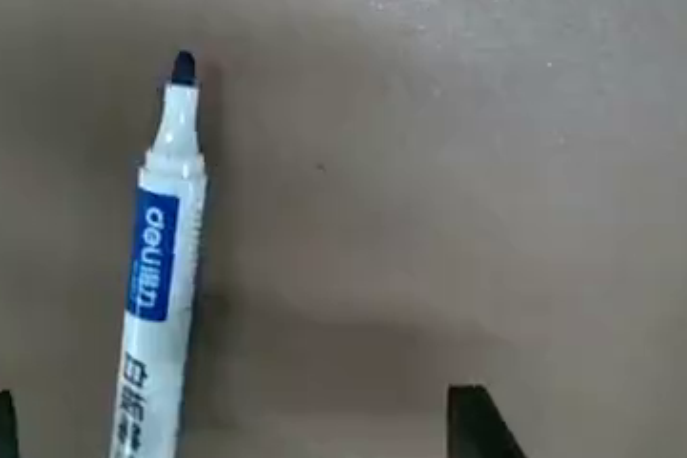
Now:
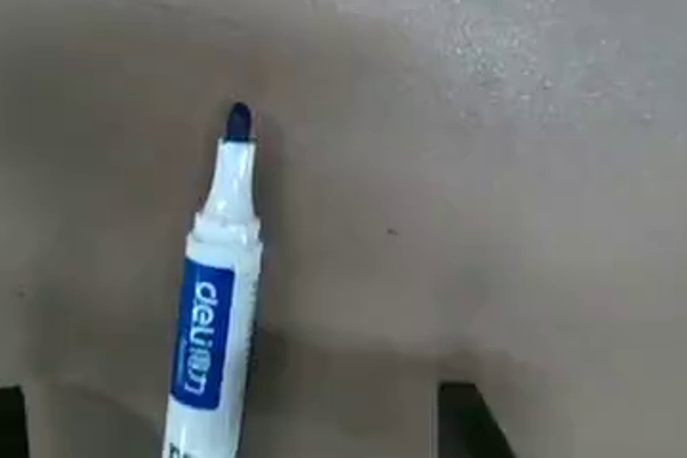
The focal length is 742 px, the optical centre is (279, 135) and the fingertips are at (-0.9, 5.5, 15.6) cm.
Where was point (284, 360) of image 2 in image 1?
[229, 310]
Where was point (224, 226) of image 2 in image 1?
[171, 158]
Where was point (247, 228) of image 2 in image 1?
[192, 160]
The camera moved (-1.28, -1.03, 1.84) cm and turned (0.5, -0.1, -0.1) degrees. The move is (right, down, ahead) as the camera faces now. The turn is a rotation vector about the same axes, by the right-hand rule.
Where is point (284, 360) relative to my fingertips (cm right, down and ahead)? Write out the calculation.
Same point in image 1: (229, 310)
Lens distortion: small
Corrected for the turn = (229, 310) rotated by (-0.5, 0.1, 0.1) degrees = (230, 317)
Parallax in x = 230 - 284 = -54 px
Pixels from centre = 230 - 279 = -49 px
Depth = (focal length · move right - pixels from centre · move ahead) / parallax = (742 · (-1.28) - (-49) · 1.84) / (-54) = (-949.76 - (-90.16)) / (-54) = -859.6 / (-54) = 15.9 cm
Right of the camera = (x - centre x) · depth / focal length = (284 - 279) · 15.9 / 742 = 0.1 cm
Down from the camera = (y - centre y) · depth / focal length = (360 - 135) · 15.9 / 742 = 4.8 cm
Offset = (right, down, depth) - fingertips = (0.1, 4.8, 15.9) - (-0.9, 5.5, 15.6) = (1.0, -0.7, 0.3) cm
Between the fingers? yes
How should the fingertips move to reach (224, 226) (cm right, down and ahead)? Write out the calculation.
Same point in image 1: (171, 158)
Lens distortion: small
Corrected for the turn = (171, 158) rotated by (-0.5, 0.1, 0.1) degrees = (172, 164)
Parallax in y = 164 - 226 = -62 px
Pixels from centre = 164 - 135 = 29 px
Depth = (focal length · move down - pixels from centre · move ahead) / parallax = (742 · (-1.03) - 29 · 1.84) / (-62) = (-764.26 - 53.36) / (-62) = -817.62 / (-62) = 13.2 cm
Right of the camera = (x - centre x) · depth / focal length = (224 - 279) · 13.2 / 742 = -1.0 cm
Down from the camera = (y - centre y) · depth / focal length = (226 - 135) · 13.2 / 742 = 1.6 cm
Offset = (right, down, depth) - fingertips = (-1.0, 1.6, 13.2) - (-0.9, 5.5, 15.6) = (-0.1, -3.9, -2.4) cm
Between the fingers? no
